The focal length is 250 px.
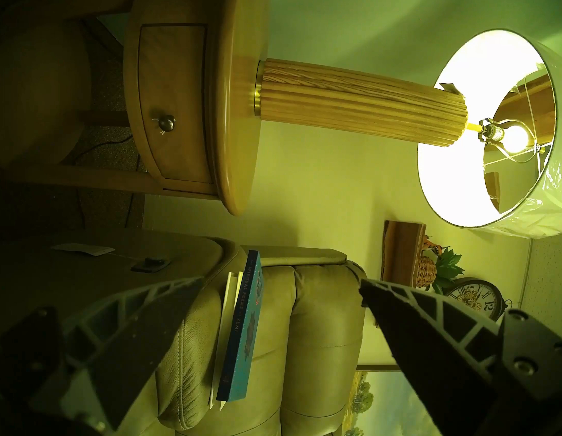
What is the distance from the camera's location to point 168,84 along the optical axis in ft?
0.851

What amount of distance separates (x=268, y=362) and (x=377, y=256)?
0.861 m

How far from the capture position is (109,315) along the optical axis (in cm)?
7.0

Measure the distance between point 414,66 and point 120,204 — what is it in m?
1.339

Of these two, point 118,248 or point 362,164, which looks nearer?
point 118,248

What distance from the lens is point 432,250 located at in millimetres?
1201

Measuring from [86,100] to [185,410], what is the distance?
0.801 metres

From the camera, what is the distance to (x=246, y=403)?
704 millimetres

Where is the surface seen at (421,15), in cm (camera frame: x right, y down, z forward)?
(39.5, -56.8, 57.9)

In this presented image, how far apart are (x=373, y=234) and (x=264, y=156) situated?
72.4cm

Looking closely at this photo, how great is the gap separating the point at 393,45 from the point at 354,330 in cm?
98.6

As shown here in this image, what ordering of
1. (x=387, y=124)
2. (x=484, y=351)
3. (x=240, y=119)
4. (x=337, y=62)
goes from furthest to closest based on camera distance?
(x=337, y=62) > (x=387, y=124) > (x=240, y=119) > (x=484, y=351)

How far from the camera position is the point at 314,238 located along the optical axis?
1325mm

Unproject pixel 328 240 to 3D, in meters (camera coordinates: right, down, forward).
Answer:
(0.254, 0.123, 1.330)

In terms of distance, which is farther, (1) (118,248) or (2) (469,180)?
(2) (469,180)

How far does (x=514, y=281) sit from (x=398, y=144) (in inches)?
48.71

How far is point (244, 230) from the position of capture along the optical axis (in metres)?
1.303

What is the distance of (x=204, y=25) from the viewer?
0.776 ft

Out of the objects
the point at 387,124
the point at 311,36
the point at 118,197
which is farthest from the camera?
the point at 118,197

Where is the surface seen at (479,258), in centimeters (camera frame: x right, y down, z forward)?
(121.1, 25.2, 138.2)

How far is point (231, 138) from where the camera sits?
29.0 centimetres

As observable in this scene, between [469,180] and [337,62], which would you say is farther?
[337,62]

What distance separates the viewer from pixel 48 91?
1.554 feet
